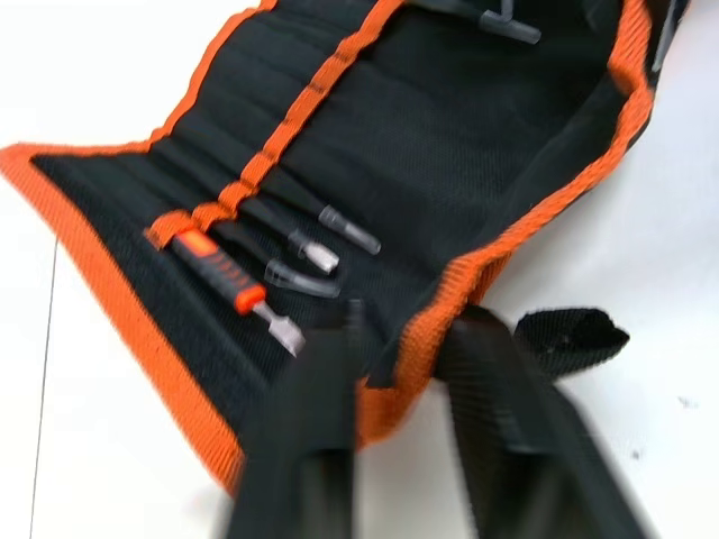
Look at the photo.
### Can you tell if the spot at pixel x=151, y=149 is more than 300 millimetres away from the camera?
A. No B. Yes
A.

### Which one's further back, the black strap @ x=567, y=338 or the spot at pixel x=700, y=148?
A. the black strap @ x=567, y=338 B. the spot at pixel x=700, y=148
B.

### Compared with the spot at pixel x=599, y=398, is the spot at pixel x=287, y=332 farther from the camera?
A. No B. Yes
B.

### Along the viewing direction, how far away is the spot at pixel x=384, y=155?
A. 216 millimetres B. 147 millimetres
B.

### Find the distance between the spot at pixel x=46, y=499 and the camera.
A. 161 millimetres B. 50 millimetres C. 28 millimetres D. 89 millimetres
A.

### Can you tell how far the spot at pixel x=338, y=65 is from the camera?
A. 568 millimetres B. 312 millimetres C. 172 millimetres D. 1032 millimetres
C.

### Please determine how far apart the black strap @ x=567, y=338 and the spot at pixel x=287, y=332 are.
A. 110 millimetres B. 74 millimetres
B.

